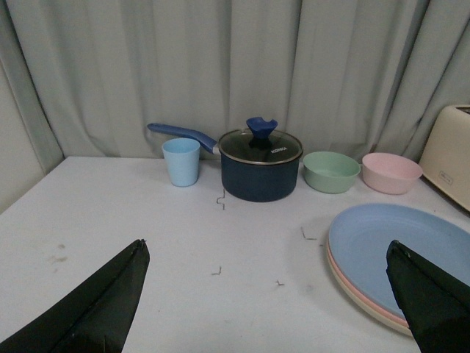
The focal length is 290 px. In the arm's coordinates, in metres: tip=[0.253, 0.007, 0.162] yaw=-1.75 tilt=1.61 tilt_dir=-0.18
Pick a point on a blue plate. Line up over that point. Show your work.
Blue plate: at (363, 231)
Going straight down, the gripper lands: below the image
Error right in the image: about 0.213 m
Error up in the image: about 0.308 m
Image right, in the arm's axes = (cos(yaw), sin(yaw)) = (cos(-1.75), sin(-1.75)) = (-0.178, -0.984)
Image up, in the arm's axes = (-sin(yaw), cos(yaw)) = (0.984, -0.178)
Move = error right * image right + error up * image up = 0.213 * (-0.178, -0.984) + 0.308 * (0.984, -0.178) = (0.265, -0.264) m
Target = tip + move = (0.253, 0.007) + (0.265, -0.264) = (0.518, -0.257) m
Distance to move = sqrt(0.265^2 + (-0.264)^2) = 0.374 m
Lined up before moving (within 0.02 m)? 0.374 >= 0.02, so no
